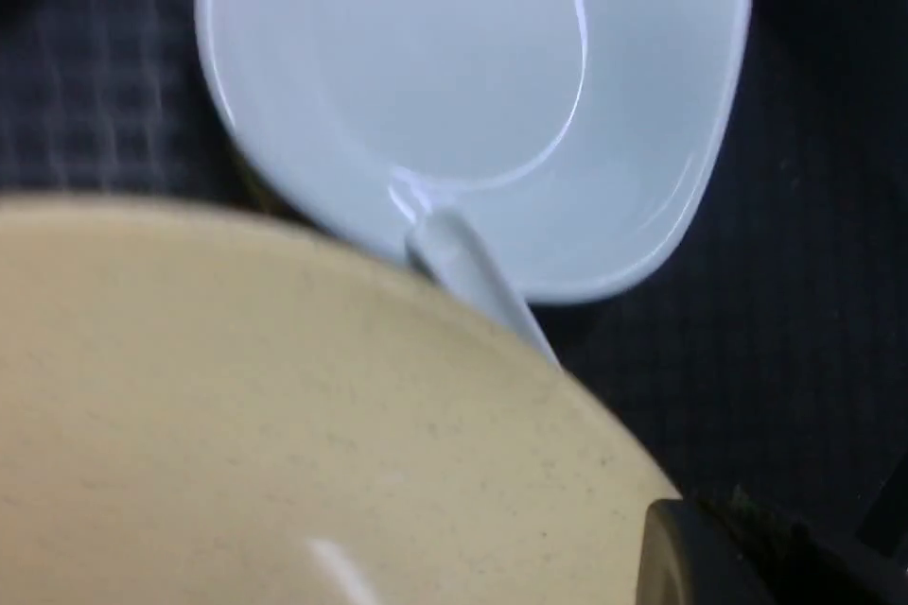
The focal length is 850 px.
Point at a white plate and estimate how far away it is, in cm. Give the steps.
Location: (515, 112)
Endpoints: (242, 151), (716, 151)
Apparent span = 716 - 242 = 474 px
Actual span ~ 11.7 cm
Depth = focal length * actual span / apparent span = 850 * 11.7 / 474 = 21.0 cm
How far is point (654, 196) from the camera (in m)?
0.21
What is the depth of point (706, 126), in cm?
21.5
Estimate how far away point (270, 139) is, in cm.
18.8
